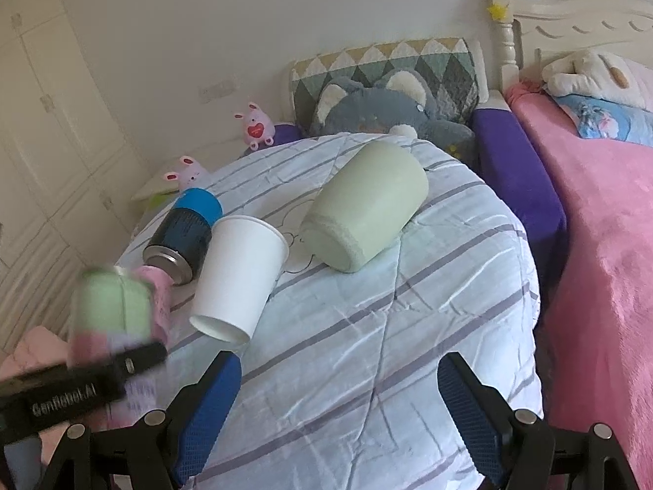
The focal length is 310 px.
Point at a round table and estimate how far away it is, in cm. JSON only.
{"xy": [392, 358], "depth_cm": 19.3}
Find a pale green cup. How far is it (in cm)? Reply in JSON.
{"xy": [368, 206], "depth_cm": 22.5}
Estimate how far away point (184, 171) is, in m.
0.68
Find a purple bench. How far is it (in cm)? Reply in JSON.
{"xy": [516, 161], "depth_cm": 53.8}
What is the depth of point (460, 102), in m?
0.80
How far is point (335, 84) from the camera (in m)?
0.86
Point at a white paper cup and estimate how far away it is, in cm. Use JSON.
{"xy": [239, 274], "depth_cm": 22.0}
